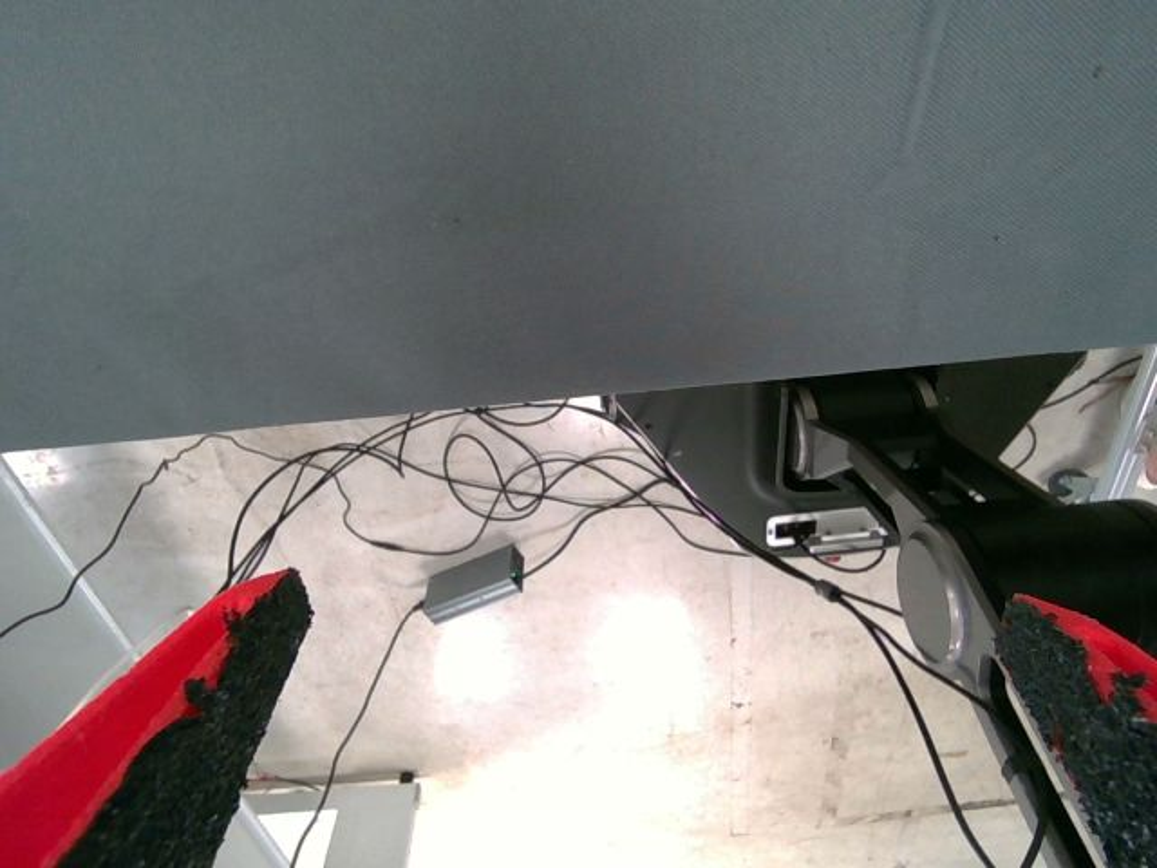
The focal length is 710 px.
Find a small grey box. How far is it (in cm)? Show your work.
Location: (483, 579)
Edges: (423, 604), (522, 565)
Apparent size = √((522 - 423)² + (604 - 565)²) = 106 px
Real size ≈ 23.4 cm
Distance from the camera = focal length · real size / apparent size = 710 · 23.4 / 106 = 156.7 cm
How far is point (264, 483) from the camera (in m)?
1.425
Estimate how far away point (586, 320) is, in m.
0.219
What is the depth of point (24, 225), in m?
0.196
